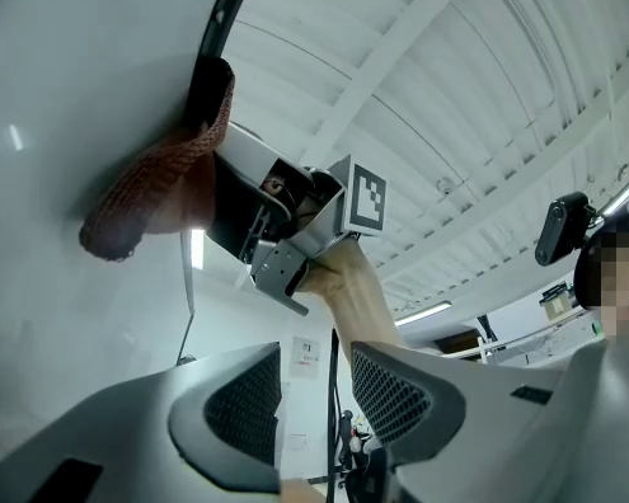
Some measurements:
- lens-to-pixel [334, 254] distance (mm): 194
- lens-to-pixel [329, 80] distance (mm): 855
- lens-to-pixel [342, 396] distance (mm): 2573
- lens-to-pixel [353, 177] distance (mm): 161
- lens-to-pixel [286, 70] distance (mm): 819
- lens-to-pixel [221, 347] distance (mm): 2251
